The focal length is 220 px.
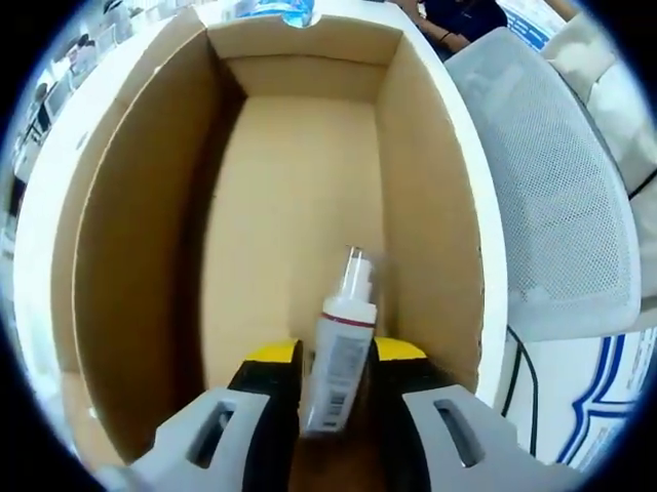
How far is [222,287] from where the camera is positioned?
0.126 m

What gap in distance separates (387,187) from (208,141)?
152 millimetres

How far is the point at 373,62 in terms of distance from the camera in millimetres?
130

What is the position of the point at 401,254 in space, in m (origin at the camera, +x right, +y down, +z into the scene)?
(0.039, 0.006, 0.126)

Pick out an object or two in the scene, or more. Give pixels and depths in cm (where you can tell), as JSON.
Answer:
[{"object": "grey mesh chair", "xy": [554, 205]}, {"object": "small white spray bottle", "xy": [347, 318], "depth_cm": 10.5}, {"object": "open cardboard shoe box", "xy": [133, 256]}]

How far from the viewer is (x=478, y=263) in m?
0.061

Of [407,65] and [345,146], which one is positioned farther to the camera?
[345,146]

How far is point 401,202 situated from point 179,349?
17.8cm

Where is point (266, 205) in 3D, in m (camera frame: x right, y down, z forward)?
(-0.048, -0.026, 0.142)

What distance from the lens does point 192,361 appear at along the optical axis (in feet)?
0.358

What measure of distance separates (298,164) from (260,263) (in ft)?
0.254

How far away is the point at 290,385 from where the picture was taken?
0.067 m

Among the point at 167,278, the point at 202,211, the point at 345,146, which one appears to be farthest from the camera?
the point at 345,146

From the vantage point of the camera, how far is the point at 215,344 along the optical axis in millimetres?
116

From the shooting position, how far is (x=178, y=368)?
0.330 feet

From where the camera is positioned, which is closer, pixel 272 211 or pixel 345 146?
pixel 272 211

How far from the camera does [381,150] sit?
164 mm

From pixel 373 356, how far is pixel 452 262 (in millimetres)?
58
